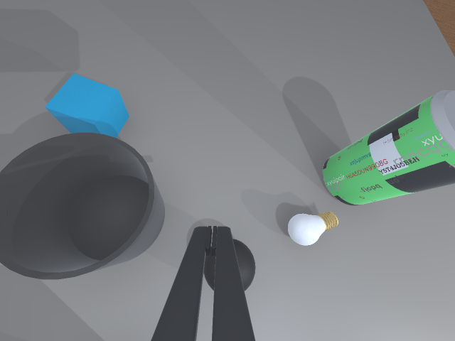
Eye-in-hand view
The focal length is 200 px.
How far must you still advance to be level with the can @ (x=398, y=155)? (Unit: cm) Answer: 6.2
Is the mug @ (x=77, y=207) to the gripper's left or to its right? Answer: left
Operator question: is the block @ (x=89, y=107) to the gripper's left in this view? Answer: yes
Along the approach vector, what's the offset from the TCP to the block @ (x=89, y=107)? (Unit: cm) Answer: 9.4
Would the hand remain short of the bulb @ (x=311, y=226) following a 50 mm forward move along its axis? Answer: yes
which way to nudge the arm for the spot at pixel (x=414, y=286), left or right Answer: right
